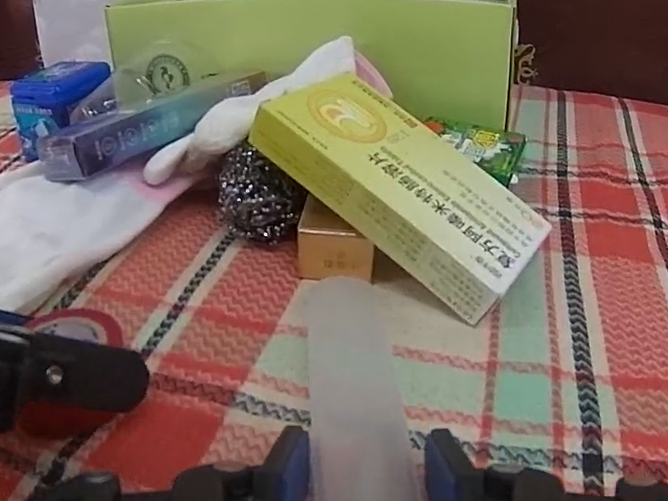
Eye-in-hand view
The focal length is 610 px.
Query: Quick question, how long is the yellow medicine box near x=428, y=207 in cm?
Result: Roughly 11.7 centimetres
